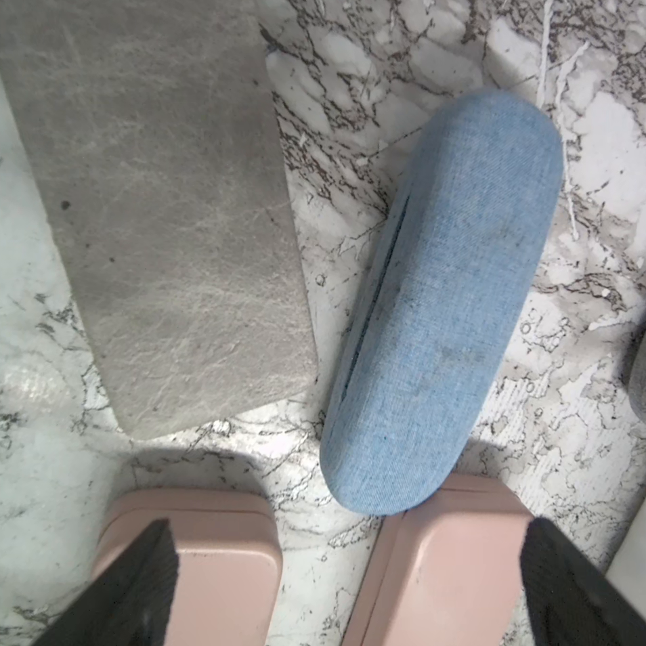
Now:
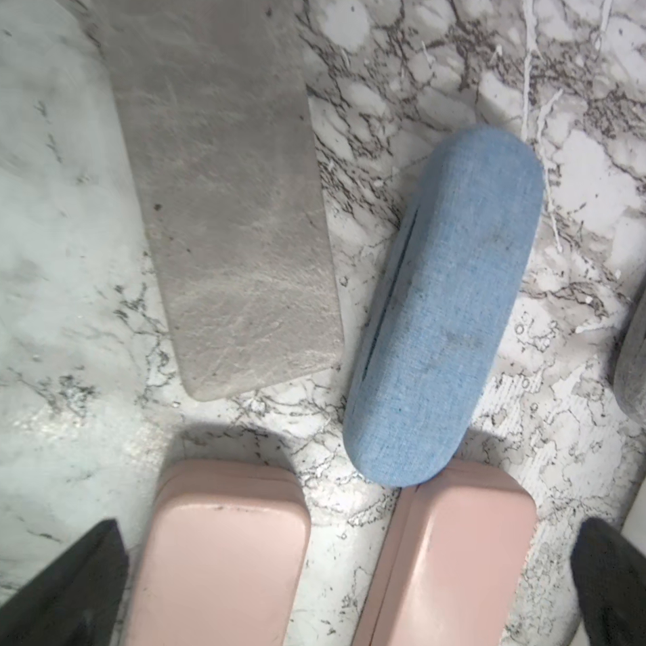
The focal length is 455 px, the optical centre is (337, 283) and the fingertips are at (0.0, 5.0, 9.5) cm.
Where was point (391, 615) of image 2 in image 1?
[378, 636]
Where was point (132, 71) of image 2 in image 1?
[14, 18]
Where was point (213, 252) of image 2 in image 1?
[145, 261]
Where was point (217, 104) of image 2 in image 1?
[138, 65]
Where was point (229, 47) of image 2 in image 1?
out of view
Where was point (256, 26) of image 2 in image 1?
out of view
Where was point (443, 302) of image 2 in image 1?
[439, 312]
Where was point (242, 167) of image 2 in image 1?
[177, 150]
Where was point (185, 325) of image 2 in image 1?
[114, 352]
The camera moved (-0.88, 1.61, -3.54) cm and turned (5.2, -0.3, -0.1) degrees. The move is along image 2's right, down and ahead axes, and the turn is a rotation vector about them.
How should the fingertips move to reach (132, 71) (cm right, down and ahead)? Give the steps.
Match in image 1: (14, 18)
Lens distortion: small
Corrected for the turn = (14, 18) rotated by (-5.2, 0.3, 0.1) degrees = (33, 71)
Shift in x = 33 - 132 = -99 px
Pixels from centre = 33 - 337 = -304 px
Depth = (focal length * move right - pixels from centre * move ahead) / shift = (455 * (-0.88) - (-304) * (-3.54)) / (-99) = (-400.4 - 1076.16) / (-99) = -1476.56 / (-99) = 14.9 cm
Right of the camera: about -6.7 cm
Down from the camera: about -6.5 cm
Offset = (right, down, depth) - fingertips = (-6.7, -6.5, 14.9) - (0.0, 5.0, 9.5) = (-6.7, -11.5, 5.4) cm
Would the fingertips close on that exact spot? no
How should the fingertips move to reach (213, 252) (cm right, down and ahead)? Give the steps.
Match in image 1: (145, 261)
Lens distortion: small
Corrected for the turn = (145, 261) rotated by (-5.2, 0.3, 0.1) degrees = (148, 302)
Shift in x = 148 - 213 = -65 px
Pixels from centre = 148 - 337 = -189 px
Depth = (focal length * move right - pixels from centre * move ahead) / shift = (455 * (-0.88) - (-189) * (-3.54)) / (-65) = (-400.4 - 669.06) / (-65) = -1069.46 / (-65) = 16.5 cm
Right of the camera = (x - centre x) * depth / focal length = (213 - 337) * 16.5 / 455 = -4.5 cm
Down from the camera = (y - centre y) * depth / focal length = (252 - 283) * 16.5 / 455 = -1.1 cm
Offset = (right, down, depth) - fingertips = (-4.5, -1.1, 16.5) - (0.0, 5.0, 9.5) = (-4.5, -6.1, 7.0) cm
Would the fingertips close on that exact spot? no
